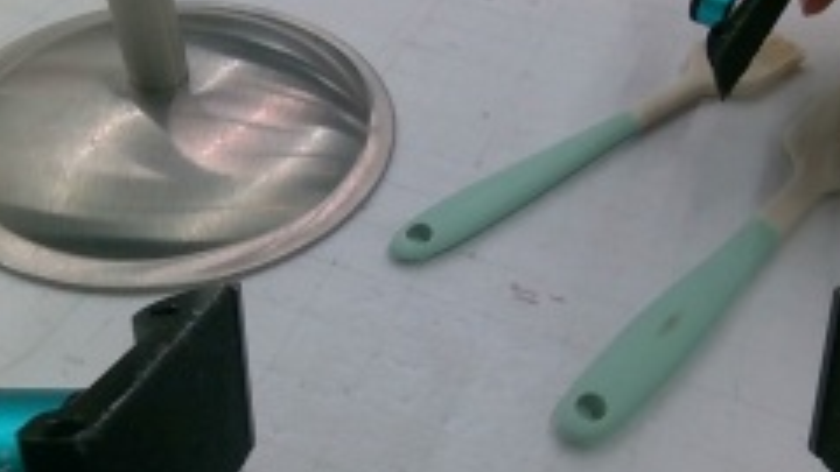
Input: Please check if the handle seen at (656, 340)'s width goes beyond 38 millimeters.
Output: no
